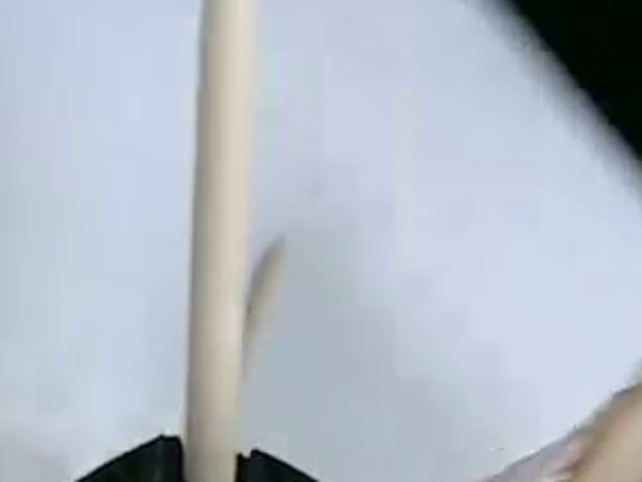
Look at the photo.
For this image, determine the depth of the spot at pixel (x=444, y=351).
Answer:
Somewhere near 14.5 in.
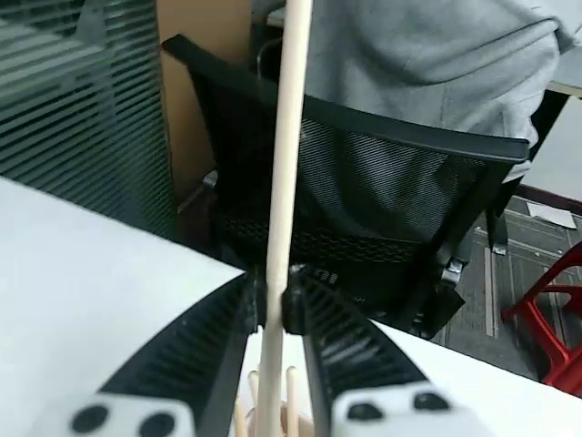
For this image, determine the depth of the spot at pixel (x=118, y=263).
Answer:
Somewhere near 18.7 in.
